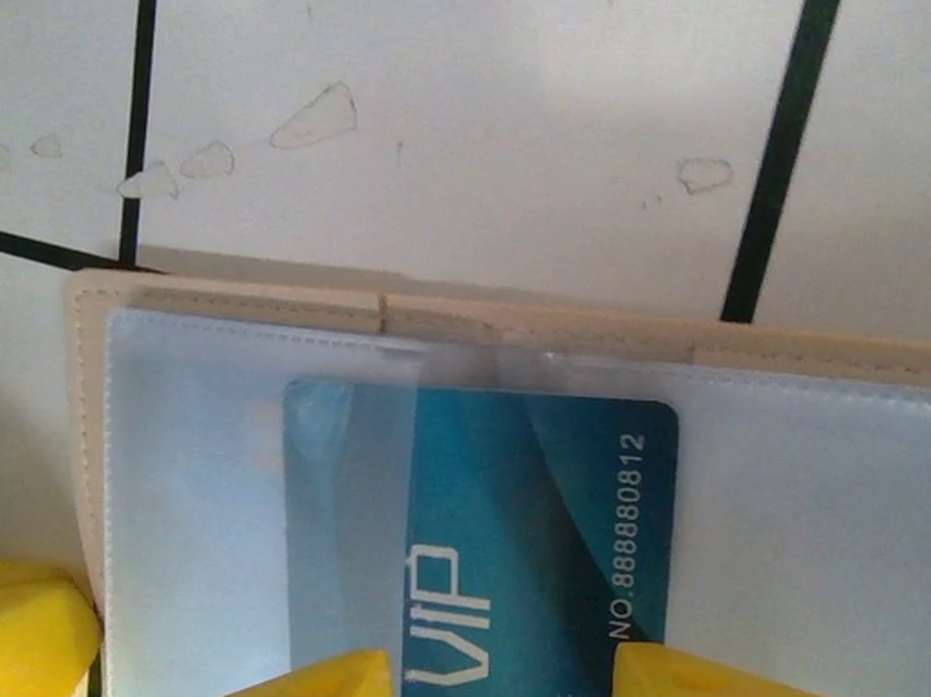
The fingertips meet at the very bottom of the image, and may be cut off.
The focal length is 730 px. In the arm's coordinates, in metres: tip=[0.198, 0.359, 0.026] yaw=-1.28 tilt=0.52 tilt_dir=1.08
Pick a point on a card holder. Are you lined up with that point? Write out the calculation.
Card holder: at (864, 549)
Going straight down, the gripper lands at: (511, 673)
Error right in the picture ~ 0.041 m
Error up in the picture ~ 0.020 m
Picture right, in the arm's axes = (cos(yaw), sin(yaw)) = (cos(-1.28), sin(-1.28)) = (0.287, -0.958)
Picture up, in the arm's axes = (-sin(yaw), cos(yaw)) = (0.958, 0.287)
Move = error right * picture right + error up * picture up = 0.041 * (0.287, -0.958) + 0.020 * (0.958, 0.287) = (0.031, -0.034) m
Goal = tip + move = (0.198, 0.359) + (0.031, -0.034) = (0.229, 0.325) m
Length of the move = sqrt(0.031**2 + (-0.034)**2) = 0.046 m
Lined up (within 0.02 m)? 0.046 >= 0.02, so no
